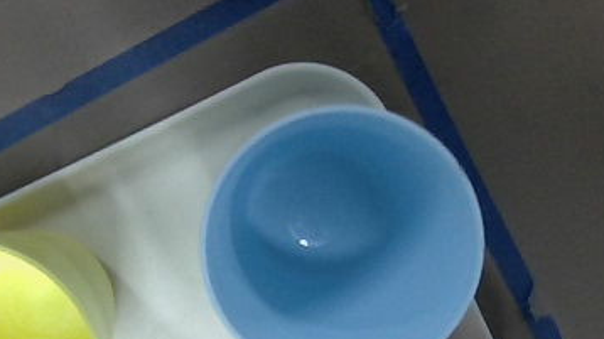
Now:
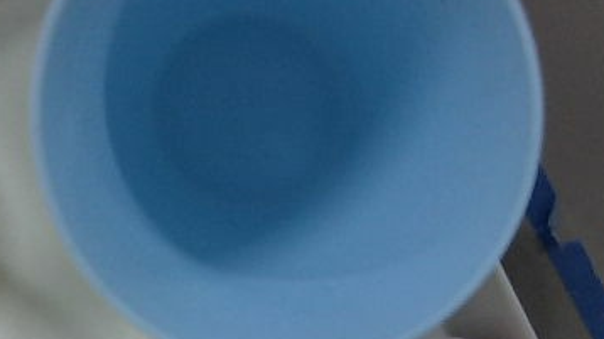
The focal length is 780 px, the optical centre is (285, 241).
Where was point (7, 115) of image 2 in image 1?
[161, 207]
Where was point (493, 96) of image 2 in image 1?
[459, 230]
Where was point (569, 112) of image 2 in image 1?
[545, 223]
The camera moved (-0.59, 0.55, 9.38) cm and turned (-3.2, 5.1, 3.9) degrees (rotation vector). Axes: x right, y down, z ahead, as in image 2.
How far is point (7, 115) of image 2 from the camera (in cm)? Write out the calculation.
In image 1: (161, 207)
Lens distortion: small
With the camera's turn undone = (161, 207) rotated by (3.2, -5.1, -3.9) degrees = (84, 173)
Parallax in x = 84 - 7 = 77 px
Pixels from centre = 84 - 285 = -201 px
Depth = (focal length × move right - pixels from centre × move ahead) / parallax = (780 × (-0.59) - (-201) × 9.38) / 77 = (-460.2 - (-1885.38)) / 77 = 1425.18 / 77 = 18.5 cm
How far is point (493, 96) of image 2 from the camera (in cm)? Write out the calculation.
In image 1: (459, 230)
Lens distortion: small
With the camera's turn undone = (459, 230) rotated by (3.2, -5.1, -3.9) degrees = (385, 178)
Parallax in x = 385 - 493 = -108 px
Pixels from centre = 385 - 285 = 100 px
Depth = (focal length × move right - pixels from centre × move ahead) / parallax = (780 × (-0.59) - 100 × 9.38) / (-108) = (-460.2 - 938) / (-108) = -1398.2 / (-108) = 12.9 cm
